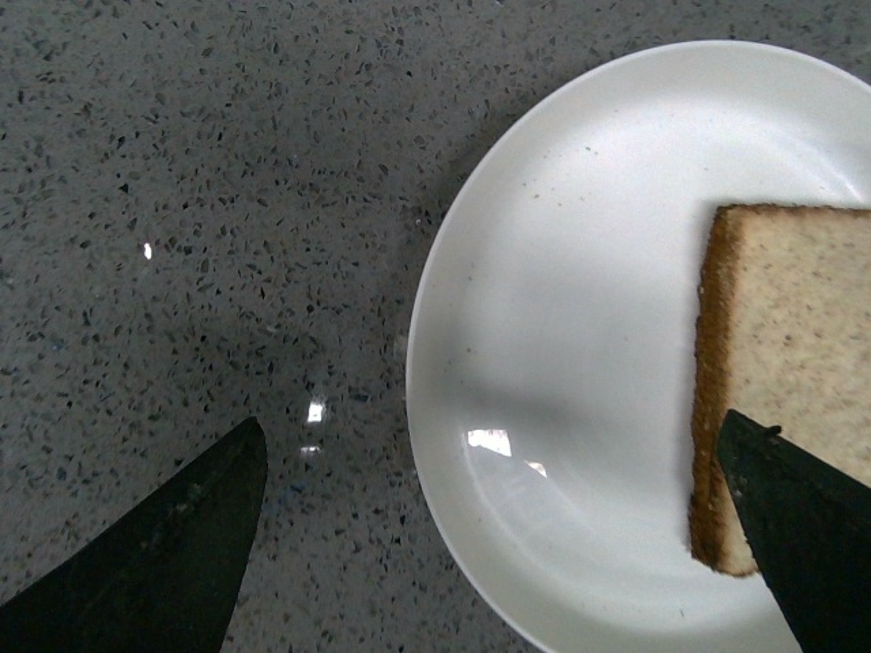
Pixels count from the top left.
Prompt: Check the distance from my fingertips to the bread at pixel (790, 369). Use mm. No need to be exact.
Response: 109mm

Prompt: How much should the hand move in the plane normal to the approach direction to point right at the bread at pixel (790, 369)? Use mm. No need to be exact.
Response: 94mm right, 21mm down

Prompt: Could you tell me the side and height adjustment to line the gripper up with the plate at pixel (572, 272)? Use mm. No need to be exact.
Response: 31mm right, 2mm up

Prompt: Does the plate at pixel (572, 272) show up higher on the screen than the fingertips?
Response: yes

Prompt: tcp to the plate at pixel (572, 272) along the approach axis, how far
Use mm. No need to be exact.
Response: 71mm

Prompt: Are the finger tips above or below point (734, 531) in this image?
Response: above

